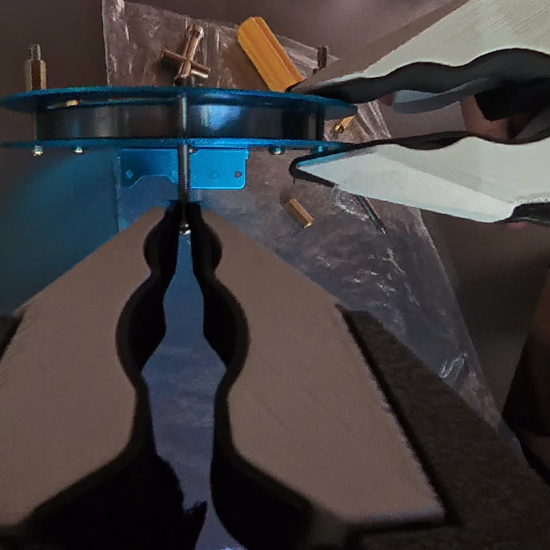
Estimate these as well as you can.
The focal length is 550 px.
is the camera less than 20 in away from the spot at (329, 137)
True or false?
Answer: True.
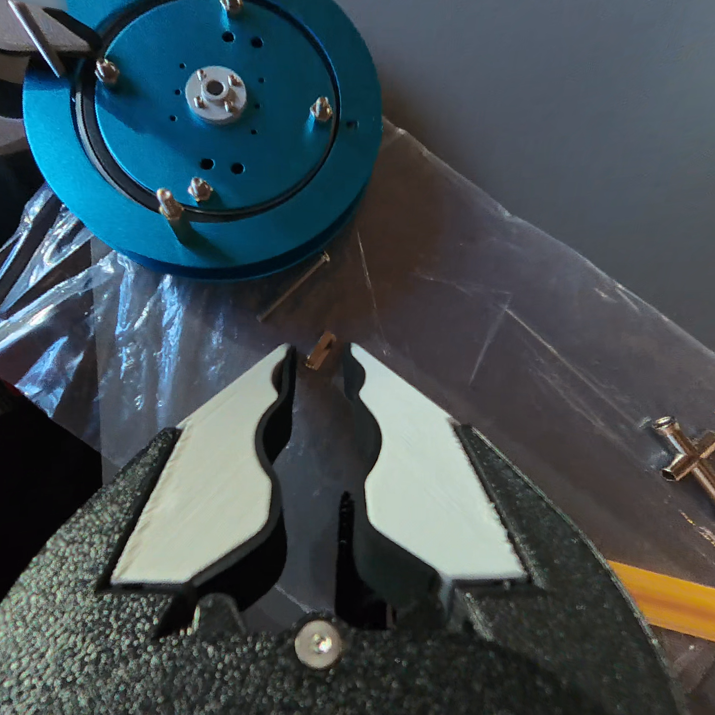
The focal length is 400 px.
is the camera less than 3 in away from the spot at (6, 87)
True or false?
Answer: False.
